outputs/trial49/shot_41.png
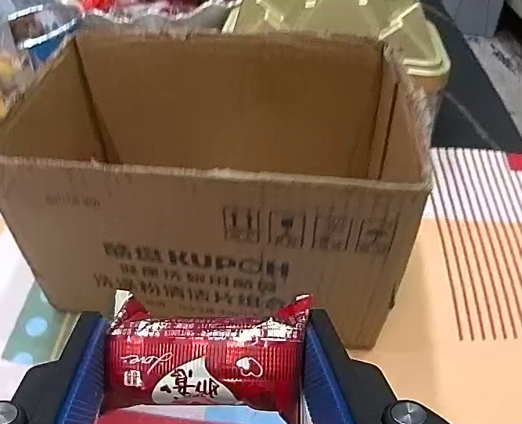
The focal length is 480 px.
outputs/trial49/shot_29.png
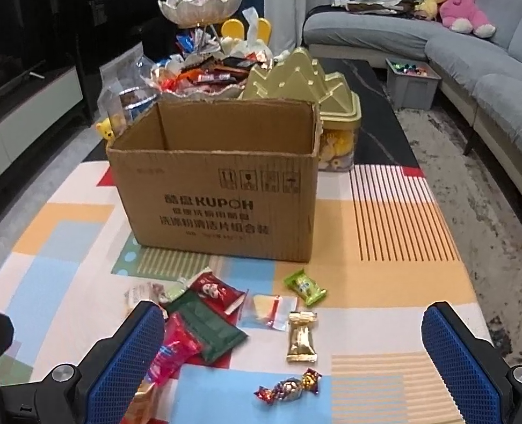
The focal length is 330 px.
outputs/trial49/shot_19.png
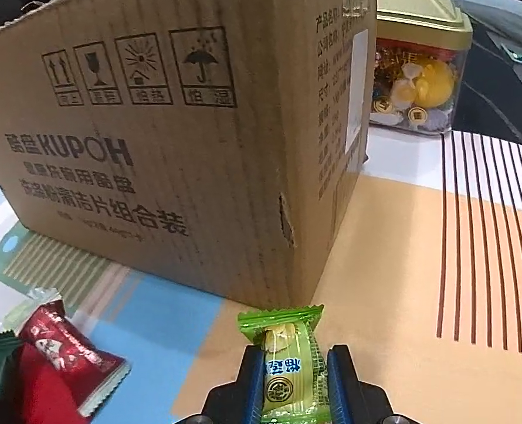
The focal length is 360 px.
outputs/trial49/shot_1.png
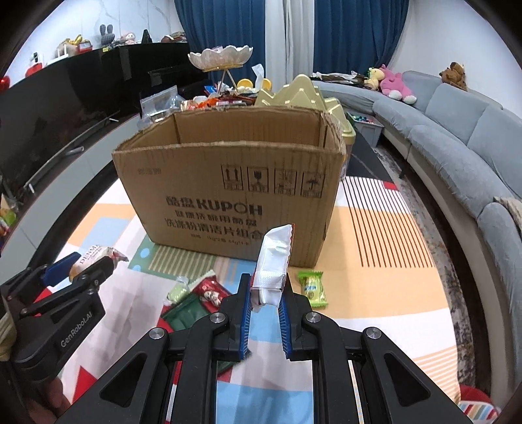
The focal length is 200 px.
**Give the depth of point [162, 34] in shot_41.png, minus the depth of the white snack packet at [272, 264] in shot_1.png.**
21.9 cm

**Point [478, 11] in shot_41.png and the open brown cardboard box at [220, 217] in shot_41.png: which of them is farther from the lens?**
point [478, 11] in shot_41.png

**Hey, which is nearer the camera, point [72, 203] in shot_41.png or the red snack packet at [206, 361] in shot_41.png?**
the red snack packet at [206, 361] in shot_41.png

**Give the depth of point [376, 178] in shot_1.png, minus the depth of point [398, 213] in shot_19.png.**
16.8 cm

